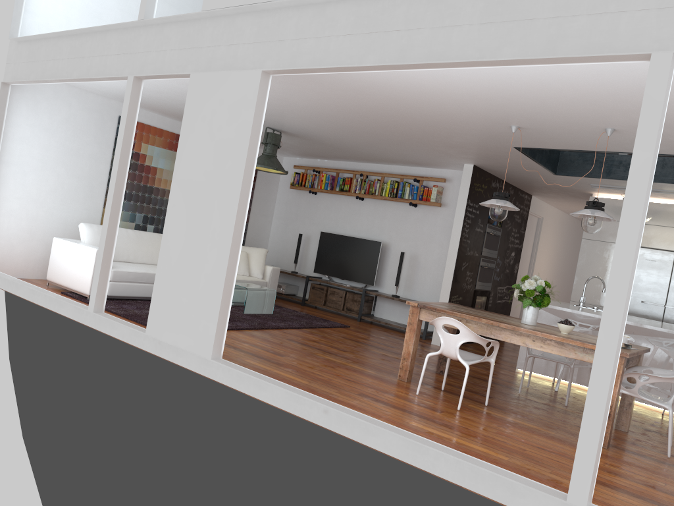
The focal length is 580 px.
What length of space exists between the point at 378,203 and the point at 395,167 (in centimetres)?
65

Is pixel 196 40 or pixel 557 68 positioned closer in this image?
pixel 557 68

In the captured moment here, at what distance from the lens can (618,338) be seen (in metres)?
2.63

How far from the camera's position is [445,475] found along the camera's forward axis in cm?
316

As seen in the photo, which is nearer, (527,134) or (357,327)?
(527,134)

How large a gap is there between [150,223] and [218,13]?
15.5 ft

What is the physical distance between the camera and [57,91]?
7.31m

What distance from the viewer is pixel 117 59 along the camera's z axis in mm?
5420

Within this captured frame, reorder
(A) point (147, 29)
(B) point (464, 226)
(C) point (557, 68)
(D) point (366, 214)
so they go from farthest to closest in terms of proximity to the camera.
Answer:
(D) point (366, 214) → (B) point (464, 226) → (A) point (147, 29) → (C) point (557, 68)

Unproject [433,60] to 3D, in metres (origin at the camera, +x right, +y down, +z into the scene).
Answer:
(0.57, -1.13, 3.43)

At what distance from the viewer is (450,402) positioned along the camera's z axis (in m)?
4.91

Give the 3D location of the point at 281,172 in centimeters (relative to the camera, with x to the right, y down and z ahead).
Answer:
(-77, -111, 808)

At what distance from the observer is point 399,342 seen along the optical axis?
7.66 metres

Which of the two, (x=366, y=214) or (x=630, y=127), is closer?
(x=630, y=127)

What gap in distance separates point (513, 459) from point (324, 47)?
2961 millimetres

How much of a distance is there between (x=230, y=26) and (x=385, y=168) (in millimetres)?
5137

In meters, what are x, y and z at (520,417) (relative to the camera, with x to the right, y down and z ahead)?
(1.52, 1.36, 4.82)

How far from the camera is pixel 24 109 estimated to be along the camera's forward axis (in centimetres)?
703

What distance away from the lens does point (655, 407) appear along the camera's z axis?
613cm

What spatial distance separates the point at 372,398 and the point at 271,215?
21.5 ft

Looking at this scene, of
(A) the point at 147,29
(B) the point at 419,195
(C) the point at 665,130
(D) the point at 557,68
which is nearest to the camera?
(D) the point at 557,68

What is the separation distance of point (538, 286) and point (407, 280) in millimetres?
3970

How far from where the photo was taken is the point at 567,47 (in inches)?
117
